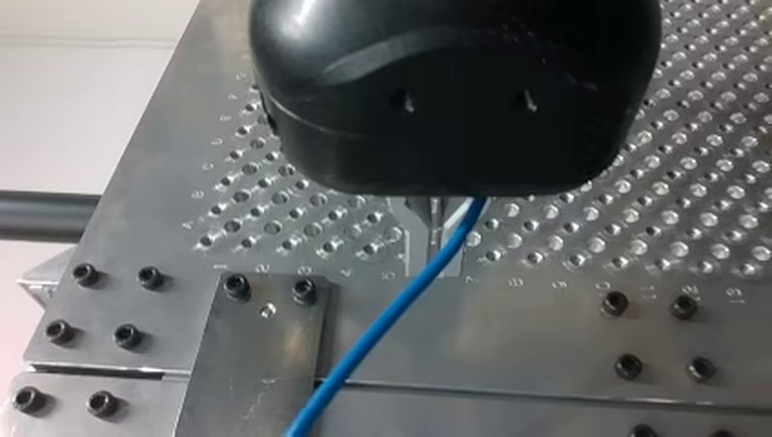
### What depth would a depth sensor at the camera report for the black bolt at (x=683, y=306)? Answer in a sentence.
The black bolt at (x=683, y=306) appears at a camera distance of 25.1 centimeters.

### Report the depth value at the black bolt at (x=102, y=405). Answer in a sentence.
In this image, the depth of the black bolt at (x=102, y=405) is roughly 22.3 centimeters.

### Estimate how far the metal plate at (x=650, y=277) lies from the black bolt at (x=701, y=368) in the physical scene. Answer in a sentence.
From the black bolt at (x=701, y=368) to the metal plate at (x=650, y=277) it is 4.7 centimeters.

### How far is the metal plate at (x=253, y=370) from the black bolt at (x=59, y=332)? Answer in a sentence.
The distance separating the metal plate at (x=253, y=370) and the black bolt at (x=59, y=332) is roughly 8.9 centimeters.

